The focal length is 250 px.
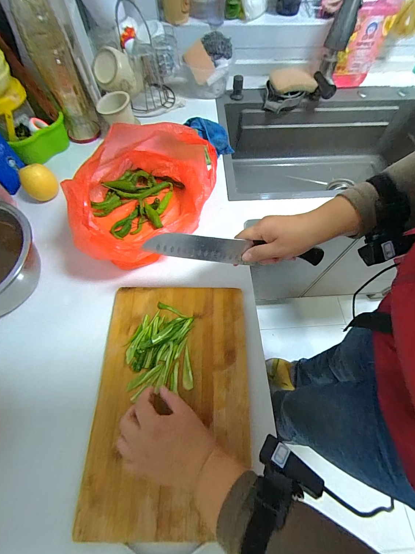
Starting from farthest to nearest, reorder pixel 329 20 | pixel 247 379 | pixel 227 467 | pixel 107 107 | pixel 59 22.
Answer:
pixel 329 20 > pixel 107 107 > pixel 59 22 > pixel 247 379 > pixel 227 467

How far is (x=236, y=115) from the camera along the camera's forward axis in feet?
2.428

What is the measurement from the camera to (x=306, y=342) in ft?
3.891

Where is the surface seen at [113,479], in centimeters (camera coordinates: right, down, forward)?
(-12.3, 26.5, 33.8)

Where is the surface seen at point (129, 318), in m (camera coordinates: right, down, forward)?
(-0.134, 0.071, 0.431)

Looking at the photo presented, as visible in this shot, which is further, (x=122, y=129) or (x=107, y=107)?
(x=107, y=107)

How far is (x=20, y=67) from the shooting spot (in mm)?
481

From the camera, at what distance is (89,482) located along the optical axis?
13.20 inches

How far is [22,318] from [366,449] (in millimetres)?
627

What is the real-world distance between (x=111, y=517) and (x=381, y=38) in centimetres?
118.6

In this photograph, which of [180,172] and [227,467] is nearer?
[227,467]

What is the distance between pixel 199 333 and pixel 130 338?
4.50 inches

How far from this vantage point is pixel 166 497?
0.333 metres

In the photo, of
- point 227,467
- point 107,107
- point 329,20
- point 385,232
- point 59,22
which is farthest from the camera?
point 329,20

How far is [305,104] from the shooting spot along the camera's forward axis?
0.736 m

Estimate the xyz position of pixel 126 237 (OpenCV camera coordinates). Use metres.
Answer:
(-0.168, -0.082, 0.506)

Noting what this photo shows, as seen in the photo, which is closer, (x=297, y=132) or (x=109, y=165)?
(x=109, y=165)

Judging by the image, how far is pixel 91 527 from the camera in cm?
31.8

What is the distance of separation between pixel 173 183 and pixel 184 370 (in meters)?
0.396

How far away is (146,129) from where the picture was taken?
483 mm

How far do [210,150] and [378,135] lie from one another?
0.719 m

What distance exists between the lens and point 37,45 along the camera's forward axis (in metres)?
0.438

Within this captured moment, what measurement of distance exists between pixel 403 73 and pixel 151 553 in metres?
1.371
